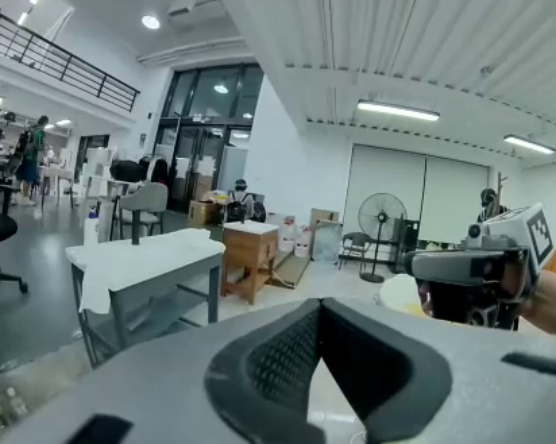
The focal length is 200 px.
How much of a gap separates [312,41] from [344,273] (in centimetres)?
348.3

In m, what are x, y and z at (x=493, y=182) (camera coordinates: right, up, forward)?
(5.029, 0.798, 3.151)

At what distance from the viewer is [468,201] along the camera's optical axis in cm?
349.2

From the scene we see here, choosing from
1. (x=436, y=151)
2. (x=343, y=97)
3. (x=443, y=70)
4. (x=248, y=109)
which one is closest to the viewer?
(x=443, y=70)

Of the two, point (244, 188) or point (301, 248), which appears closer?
point (244, 188)

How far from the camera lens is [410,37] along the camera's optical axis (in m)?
1.252

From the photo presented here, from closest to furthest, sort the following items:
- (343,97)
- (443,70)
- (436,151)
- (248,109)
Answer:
(443,70)
(343,97)
(436,151)
(248,109)

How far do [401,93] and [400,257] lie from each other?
287.3 cm

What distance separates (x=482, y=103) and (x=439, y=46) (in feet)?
4.182

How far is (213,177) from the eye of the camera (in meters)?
5.456

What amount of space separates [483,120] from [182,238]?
4.346 metres

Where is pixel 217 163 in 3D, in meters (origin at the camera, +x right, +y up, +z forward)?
(-1.657, 1.539, 5.409)

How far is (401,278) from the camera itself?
213.4 centimetres

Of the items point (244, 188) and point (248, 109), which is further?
point (248, 109)

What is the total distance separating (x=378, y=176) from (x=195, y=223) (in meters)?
4.214

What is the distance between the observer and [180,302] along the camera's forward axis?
120.3cm

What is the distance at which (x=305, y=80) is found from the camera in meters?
2.363

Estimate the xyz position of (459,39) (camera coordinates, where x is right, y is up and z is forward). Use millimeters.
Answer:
(1660, 1728, 994)

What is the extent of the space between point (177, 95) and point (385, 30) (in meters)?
6.778

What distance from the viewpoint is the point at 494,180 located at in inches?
122.97

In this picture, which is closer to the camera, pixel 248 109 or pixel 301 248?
pixel 301 248

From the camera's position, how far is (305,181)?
14.700ft

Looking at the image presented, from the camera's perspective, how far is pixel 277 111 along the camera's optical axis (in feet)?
14.867
